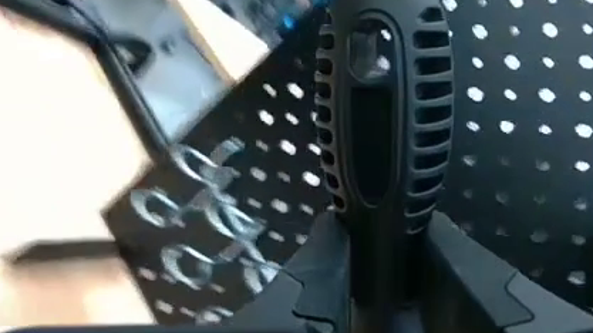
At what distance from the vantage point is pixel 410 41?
0.270 ft

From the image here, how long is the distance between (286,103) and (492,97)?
0.123 metres

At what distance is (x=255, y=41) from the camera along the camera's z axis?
5.336 feet

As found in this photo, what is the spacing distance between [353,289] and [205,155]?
22.6cm

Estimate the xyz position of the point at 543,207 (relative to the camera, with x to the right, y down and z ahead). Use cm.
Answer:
(12.7, 2.1, 22.5)

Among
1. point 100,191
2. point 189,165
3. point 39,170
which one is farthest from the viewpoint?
point 100,191

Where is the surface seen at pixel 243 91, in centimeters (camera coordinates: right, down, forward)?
(-3.4, -4.9, 30.4)

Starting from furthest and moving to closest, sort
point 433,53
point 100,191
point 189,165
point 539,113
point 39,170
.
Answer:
1. point 100,191
2. point 39,170
3. point 189,165
4. point 539,113
5. point 433,53

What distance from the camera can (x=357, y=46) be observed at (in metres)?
0.086

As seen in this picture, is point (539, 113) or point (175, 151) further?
point (175, 151)

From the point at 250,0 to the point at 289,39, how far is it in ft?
11.140

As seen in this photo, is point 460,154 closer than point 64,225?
Yes

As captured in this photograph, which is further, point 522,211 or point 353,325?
point 522,211

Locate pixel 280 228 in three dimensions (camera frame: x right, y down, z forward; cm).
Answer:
(-0.9, 3.7, 27.9)

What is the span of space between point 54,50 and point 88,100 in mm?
71

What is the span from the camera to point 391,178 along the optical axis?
88 mm

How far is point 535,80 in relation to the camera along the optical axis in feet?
0.757

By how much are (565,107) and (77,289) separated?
1.016 feet

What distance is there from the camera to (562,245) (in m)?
0.219

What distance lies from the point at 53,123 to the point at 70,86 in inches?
2.97

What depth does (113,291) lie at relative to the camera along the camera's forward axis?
13.00 inches

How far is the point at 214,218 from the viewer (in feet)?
0.973

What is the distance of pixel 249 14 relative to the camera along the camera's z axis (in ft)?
11.433
